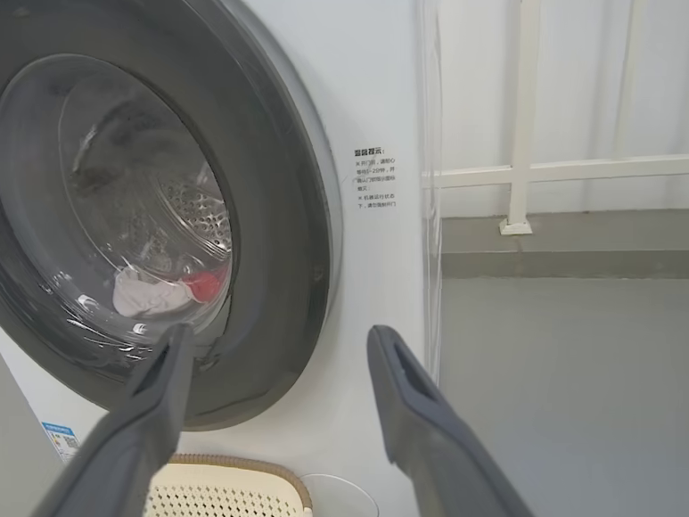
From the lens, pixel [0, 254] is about 16.8 in away.
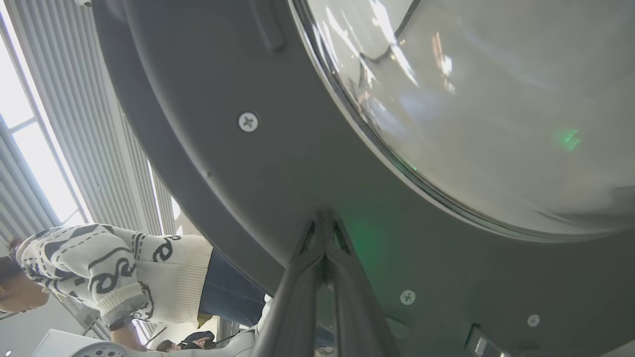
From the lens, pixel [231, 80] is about 4.3 in away.
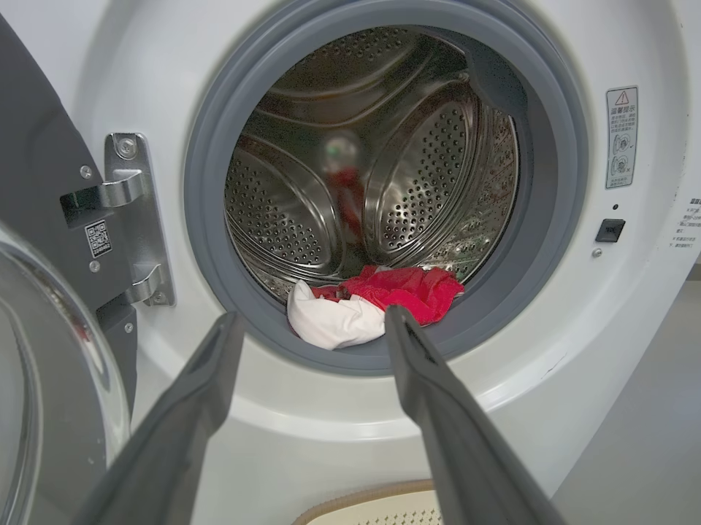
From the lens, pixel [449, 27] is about 8.9 in away.
